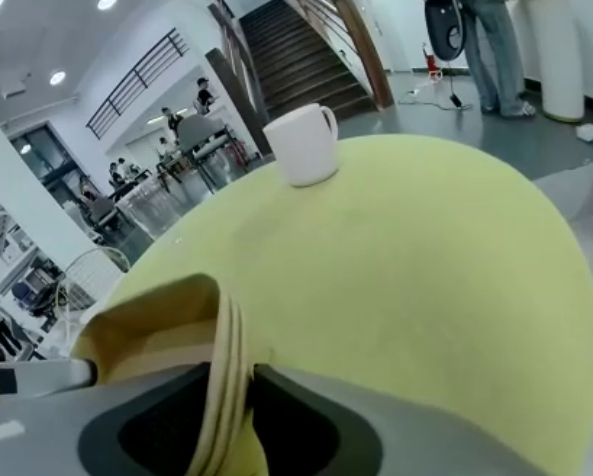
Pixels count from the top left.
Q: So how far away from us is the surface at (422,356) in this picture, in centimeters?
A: Looks like 10.5 cm.
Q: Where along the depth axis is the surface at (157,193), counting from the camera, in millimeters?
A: The depth is 318 mm.
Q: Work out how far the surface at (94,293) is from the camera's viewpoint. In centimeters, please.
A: Roughly 113.0 cm.
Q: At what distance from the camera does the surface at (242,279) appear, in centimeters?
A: The depth is 20.6 cm.
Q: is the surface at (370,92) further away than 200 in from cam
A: nope
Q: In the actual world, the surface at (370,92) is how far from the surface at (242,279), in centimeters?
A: Around 270.3 cm, point to point.
